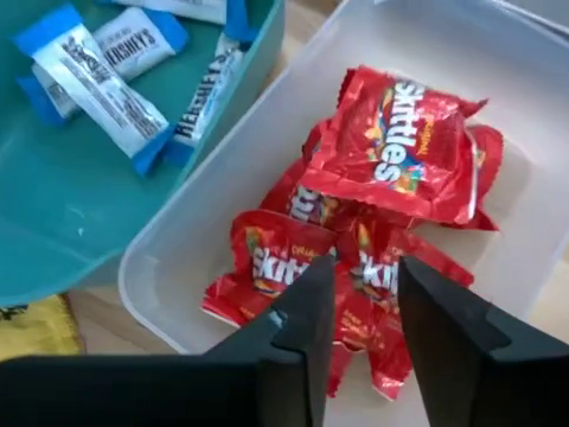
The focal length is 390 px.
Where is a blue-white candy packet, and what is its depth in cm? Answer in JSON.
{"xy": [217, 78], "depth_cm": 20.7}
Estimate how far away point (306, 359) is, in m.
0.057
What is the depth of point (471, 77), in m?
0.198
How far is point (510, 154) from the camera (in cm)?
21.0
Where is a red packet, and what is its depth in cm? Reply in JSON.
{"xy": [391, 161], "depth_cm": 16.6}
